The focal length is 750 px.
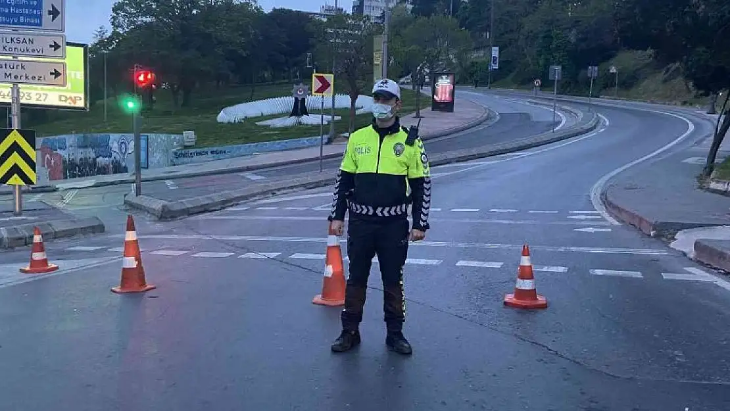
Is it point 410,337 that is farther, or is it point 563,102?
point 563,102

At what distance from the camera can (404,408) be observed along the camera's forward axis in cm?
469

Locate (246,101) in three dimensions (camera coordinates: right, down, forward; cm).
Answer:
(-1200, -1050, 7569)

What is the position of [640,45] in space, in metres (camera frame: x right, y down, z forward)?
(6.85, -3.99, 18.64)

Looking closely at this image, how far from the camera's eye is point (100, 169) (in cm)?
4622

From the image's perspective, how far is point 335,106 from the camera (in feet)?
201

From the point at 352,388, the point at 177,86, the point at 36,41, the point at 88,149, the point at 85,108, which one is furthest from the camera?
the point at 177,86

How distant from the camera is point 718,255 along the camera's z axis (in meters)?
9.66

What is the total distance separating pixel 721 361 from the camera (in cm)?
567

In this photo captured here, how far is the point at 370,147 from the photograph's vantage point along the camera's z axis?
5652 mm

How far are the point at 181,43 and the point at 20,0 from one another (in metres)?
62.4

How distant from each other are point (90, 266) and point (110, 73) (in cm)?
7218

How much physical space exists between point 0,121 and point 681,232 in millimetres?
57275

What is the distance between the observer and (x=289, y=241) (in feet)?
40.5

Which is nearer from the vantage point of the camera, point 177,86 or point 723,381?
point 723,381

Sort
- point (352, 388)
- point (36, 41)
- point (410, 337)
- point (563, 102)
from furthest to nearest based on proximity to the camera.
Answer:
1. point (563, 102)
2. point (36, 41)
3. point (410, 337)
4. point (352, 388)

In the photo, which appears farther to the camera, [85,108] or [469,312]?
[85,108]

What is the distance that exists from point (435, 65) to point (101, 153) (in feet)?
74.9

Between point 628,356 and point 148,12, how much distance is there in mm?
73017

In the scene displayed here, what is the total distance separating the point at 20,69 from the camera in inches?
555

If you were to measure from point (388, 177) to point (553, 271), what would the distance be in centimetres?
447

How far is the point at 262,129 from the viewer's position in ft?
162

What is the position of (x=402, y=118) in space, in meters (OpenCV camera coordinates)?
(2.42, -5.61, 48.00)
